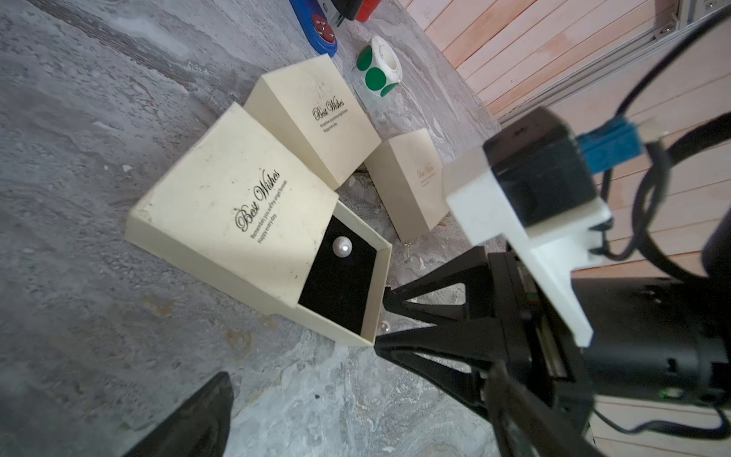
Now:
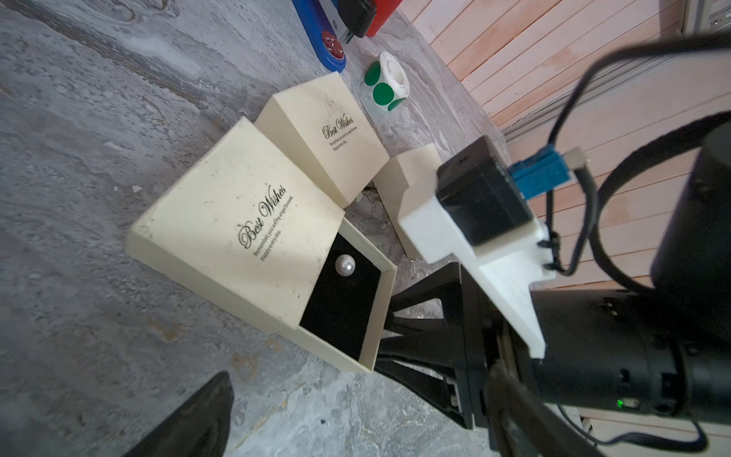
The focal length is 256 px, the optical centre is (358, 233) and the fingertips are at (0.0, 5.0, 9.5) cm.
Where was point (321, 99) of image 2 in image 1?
[311, 81]
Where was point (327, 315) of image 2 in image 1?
[325, 294]
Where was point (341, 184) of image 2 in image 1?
[332, 166]
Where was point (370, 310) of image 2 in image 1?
[368, 289]
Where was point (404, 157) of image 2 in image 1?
[396, 140]
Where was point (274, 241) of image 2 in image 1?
[270, 224]
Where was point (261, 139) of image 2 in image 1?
[254, 125]
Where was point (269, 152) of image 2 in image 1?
[262, 137]
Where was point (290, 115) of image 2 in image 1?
[280, 97]
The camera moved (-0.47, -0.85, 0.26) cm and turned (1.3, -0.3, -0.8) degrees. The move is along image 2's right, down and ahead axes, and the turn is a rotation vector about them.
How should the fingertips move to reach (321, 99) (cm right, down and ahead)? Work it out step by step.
Match in image 1: (311, 81)
Lens distortion: small, but non-square pixels can throw off triangulation
Estimated depth ~ 18.4 cm
Right of the camera ~ -2.7 cm
Down from the camera ~ -9.0 cm
Offset = (right, down, depth) - fingertips = (-2.7, -9.0, 18.4) - (0.0, 5.0, 9.5) = (-2.7, -14.0, 8.9) cm
Would closing now pinch that exact spot? no
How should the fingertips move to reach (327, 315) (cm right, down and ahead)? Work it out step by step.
Match in image 1: (325, 294)
Lens distortion: small
With the camera's turn undone = (325, 294) rotated by (-1.3, 0.3, 0.8) degrees = (325, 300)
Shift in y = 300 - 315 = -15 px
Pixels from centre = 300 - 233 = 67 px
Depth = (focal length * move down - pixels from centre * move ahead) / shift = (256 * (-0.85) - 67 * 0.26) / (-15) = (-217.6 - 17.42) / (-15) = -235.02 / (-15) = 15.7 cm
Right of the camera ~ -1.9 cm
Down from the camera ~ 4.7 cm
Offset = (right, down, depth) - fingertips = (-1.9, 4.7, 15.7) - (0.0, 5.0, 9.5) = (-1.9, -0.3, 6.2) cm
Would closing now pinch that exact spot? no
